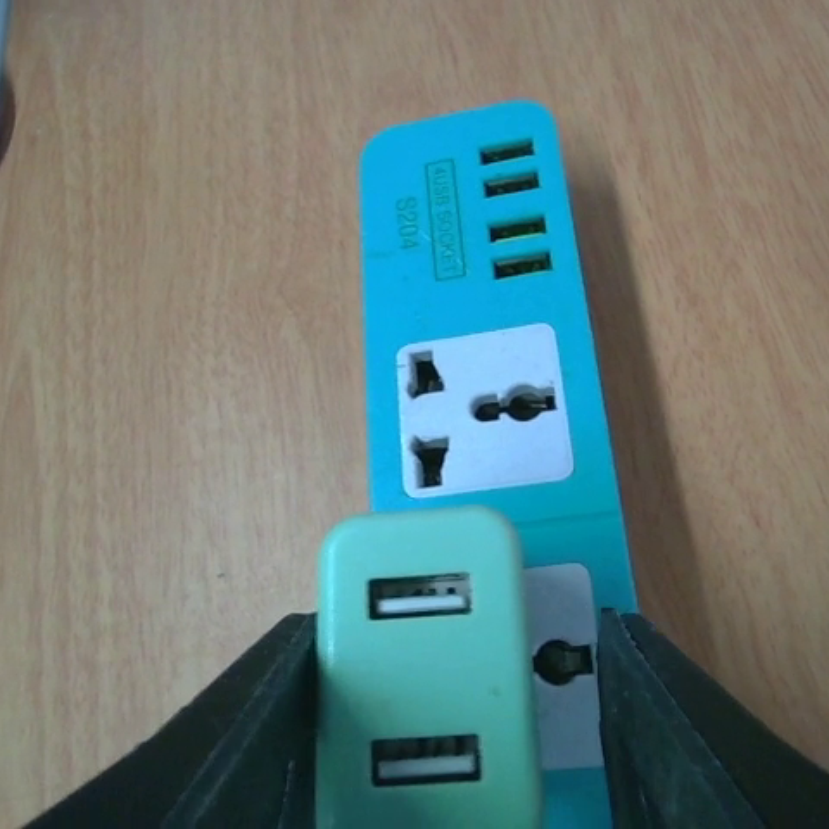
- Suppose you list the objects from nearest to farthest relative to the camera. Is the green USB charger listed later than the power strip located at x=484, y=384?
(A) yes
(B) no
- B
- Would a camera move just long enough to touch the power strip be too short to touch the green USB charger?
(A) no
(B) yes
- A
